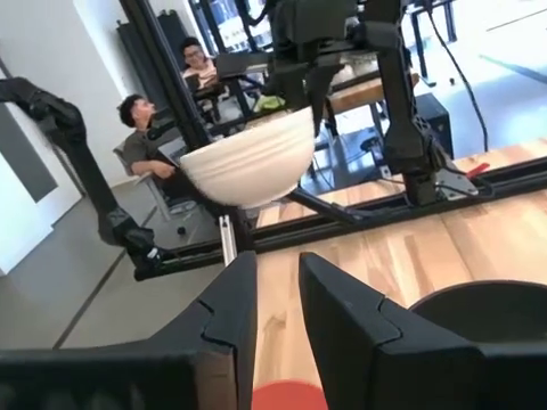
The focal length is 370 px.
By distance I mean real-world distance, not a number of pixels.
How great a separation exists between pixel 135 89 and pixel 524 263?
4787 millimetres

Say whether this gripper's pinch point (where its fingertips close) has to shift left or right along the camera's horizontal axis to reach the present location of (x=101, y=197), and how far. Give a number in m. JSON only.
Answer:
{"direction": "left", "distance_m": 0.362}

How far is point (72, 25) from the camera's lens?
12.866 feet

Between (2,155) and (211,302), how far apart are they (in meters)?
4.659

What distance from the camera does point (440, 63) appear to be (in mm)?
4275

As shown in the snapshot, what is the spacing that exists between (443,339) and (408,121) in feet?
1.957

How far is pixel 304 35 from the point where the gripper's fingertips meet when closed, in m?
0.300

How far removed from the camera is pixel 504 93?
3226 mm

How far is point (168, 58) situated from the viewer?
2.012ft

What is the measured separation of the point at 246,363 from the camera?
2.87 inches

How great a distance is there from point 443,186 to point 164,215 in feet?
8.327

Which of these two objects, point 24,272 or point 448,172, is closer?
point 448,172

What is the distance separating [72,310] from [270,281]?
2.392 metres

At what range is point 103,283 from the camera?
2727 mm

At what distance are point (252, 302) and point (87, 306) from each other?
9.290 ft

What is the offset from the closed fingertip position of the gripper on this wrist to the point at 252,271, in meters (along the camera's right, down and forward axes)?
(-0.009, -0.002, -0.021)

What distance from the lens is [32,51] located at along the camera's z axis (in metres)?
4.001

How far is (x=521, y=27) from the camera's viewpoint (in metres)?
4.157

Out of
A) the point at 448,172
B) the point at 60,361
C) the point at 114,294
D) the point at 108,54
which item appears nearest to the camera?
the point at 60,361

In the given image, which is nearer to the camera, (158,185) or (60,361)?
(60,361)

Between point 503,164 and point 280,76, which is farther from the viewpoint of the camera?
point 503,164

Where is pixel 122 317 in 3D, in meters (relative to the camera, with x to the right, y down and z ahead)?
(-0.940, 0.697, 2.251)

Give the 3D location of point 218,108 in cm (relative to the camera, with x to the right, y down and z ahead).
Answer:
(-30.1, -52.1, 199.2)

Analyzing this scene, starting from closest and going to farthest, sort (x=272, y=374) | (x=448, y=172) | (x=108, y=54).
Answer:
1. (x=272, y=374)
2. (x=448, y=172)
3. (x=108, y=54)

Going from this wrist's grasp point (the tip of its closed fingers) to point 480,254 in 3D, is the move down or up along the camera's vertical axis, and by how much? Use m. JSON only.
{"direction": "down", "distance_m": 0.056}

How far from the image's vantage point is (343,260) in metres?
0.669

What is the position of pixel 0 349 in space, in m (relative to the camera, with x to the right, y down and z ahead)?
(-1.836, 0.971, 2.369)
